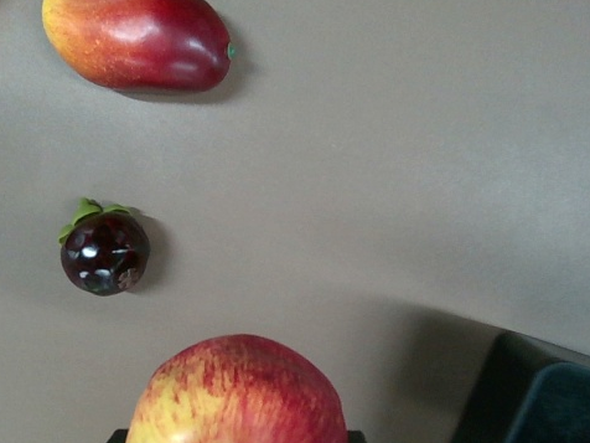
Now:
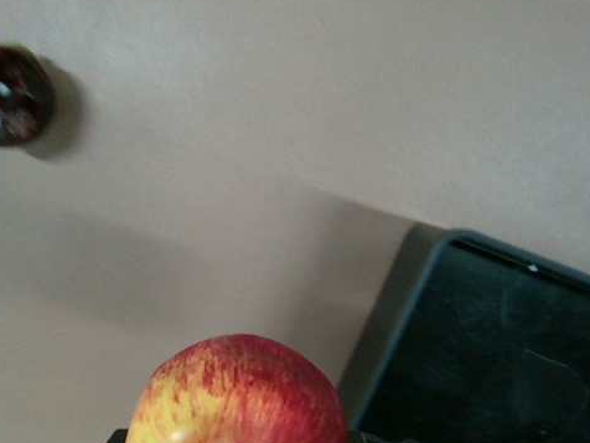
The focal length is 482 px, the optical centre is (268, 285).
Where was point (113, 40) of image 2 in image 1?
[196, 192]
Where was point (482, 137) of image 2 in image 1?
[525, 257]
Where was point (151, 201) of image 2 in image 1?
[234, 325]
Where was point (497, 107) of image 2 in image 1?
[537, 233]
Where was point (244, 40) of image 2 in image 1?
[314, 187]
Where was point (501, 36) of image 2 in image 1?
[537, 175]
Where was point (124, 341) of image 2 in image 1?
hidden
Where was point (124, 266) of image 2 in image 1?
hidden
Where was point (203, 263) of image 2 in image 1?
hidden
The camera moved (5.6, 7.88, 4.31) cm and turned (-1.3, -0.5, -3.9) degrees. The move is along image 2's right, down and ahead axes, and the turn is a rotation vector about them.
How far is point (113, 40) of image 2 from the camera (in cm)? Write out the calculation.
Match in image 1: (196, 192)
Lens distortion: small
Corrected for the turn = (196, 192) rotated by (1.3, 0.5, 3.9) degrees = (207, 176)
Disparity in y = 176 − 40 = 136 px
Pixels from centre = 176 − 285 = -109 px
Depth = (focal length × move down − pixels from centre × move ahead) / disparity = (482 × 7.88 − (-109) × 4.31) / 136 = (3798.16 − (-469.79)) / 136 = 4267.95 / 136 = 31.4 cm
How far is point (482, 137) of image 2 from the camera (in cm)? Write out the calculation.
Match in image 1: (525, 257)
Lens distortion: small
Corrected for the turn = (525, 257) rotated by (1.3, 0.5, 3.9) degrees = (532, 264)
Disparity in y = 264 − 137 = 127 px
Pixels from centre = 264 − 285 = -21 px
Depth = (focal length × move down − pixels from centre × move ahead) / disparity = (482 × 7.88 − (-21) × 4.31) / 127 = (3798.16 − (-90.51)) / 127 = 3888.67 / 127 = 30.6 cm
